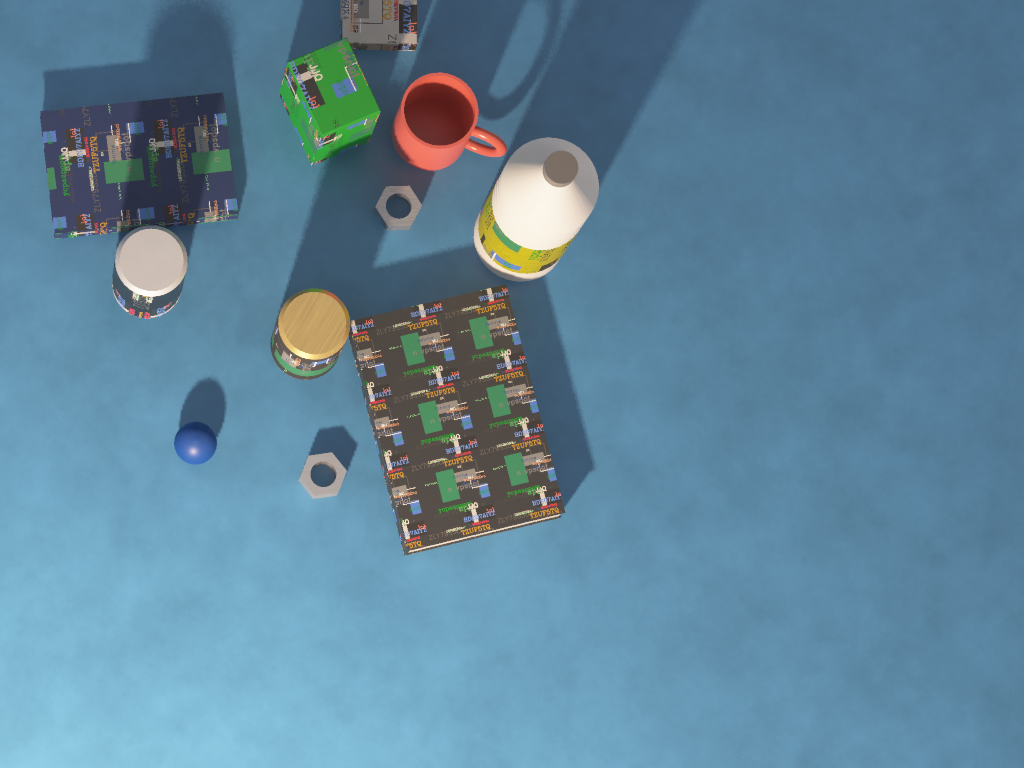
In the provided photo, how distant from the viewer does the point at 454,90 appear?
13.365 ft

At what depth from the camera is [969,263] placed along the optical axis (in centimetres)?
416.7

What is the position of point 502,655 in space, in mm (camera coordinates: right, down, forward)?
(-9, 254, 4053)

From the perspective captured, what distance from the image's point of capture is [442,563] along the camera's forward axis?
4060mm

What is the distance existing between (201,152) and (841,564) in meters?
0.718

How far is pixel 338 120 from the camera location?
3983 mm

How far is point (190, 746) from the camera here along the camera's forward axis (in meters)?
4.005

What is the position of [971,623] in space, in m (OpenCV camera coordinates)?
(0.435, 0.227, 4.110)

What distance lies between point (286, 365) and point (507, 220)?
0.270m

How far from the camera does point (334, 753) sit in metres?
4.019

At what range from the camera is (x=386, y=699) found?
4.033 metres

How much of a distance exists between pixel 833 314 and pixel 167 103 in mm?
664

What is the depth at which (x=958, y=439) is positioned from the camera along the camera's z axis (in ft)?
13.574

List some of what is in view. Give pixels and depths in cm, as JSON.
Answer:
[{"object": "mug", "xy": [440, 123], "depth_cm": 412.4}, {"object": "box", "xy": [329, 101], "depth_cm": 398.4}]

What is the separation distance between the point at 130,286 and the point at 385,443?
28.5cm
